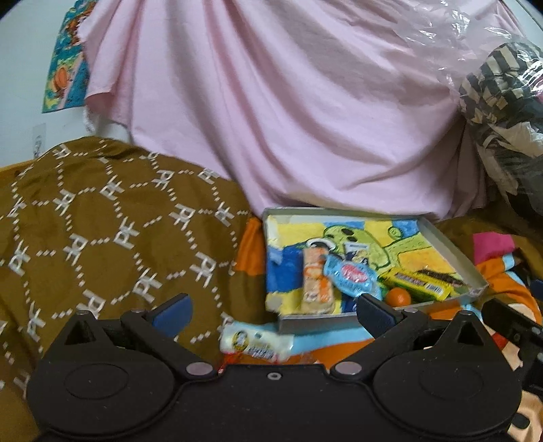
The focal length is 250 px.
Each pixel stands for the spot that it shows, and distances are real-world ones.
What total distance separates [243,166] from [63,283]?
0.345m

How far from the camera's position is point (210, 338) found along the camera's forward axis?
0.258 meters

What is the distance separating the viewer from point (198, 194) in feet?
1.106

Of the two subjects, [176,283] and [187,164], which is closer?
[176,283]

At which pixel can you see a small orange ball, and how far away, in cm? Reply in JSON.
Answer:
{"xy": [399, 296], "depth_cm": 29.0}

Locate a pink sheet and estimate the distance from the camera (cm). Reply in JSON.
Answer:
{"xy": [288, 101], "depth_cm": 44.3}

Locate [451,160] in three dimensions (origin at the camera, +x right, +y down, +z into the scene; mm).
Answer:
(454, -191, 517)

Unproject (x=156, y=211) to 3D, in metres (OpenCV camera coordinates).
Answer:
(-0.146, -0.028, 0.291)

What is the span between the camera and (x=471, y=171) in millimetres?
487

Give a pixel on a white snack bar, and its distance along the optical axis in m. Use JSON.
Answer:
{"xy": [256, 343], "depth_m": 0.274}

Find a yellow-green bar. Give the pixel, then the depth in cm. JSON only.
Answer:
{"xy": [417, 282], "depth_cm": 31.3}

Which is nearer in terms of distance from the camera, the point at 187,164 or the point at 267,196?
the point at 187,164

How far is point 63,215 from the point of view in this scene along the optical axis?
23.1cm

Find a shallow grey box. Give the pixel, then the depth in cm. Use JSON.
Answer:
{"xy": [441, 238], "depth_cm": 43.6}

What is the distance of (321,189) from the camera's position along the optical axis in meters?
0.461

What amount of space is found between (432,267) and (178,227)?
16.59 inches

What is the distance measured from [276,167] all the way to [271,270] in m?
0.213

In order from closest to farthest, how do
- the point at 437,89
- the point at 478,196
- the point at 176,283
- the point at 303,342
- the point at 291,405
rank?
the point at 291,405 → the point at 176,283 → the point at 303,342 → the point at 437,89 → the point at 478,196

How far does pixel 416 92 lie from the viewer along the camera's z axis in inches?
17.74

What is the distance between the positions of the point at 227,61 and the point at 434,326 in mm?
511

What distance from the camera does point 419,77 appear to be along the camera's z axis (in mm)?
429

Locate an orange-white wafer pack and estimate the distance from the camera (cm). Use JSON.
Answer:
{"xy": [315, 275], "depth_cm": 30.9}

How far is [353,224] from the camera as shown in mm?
494
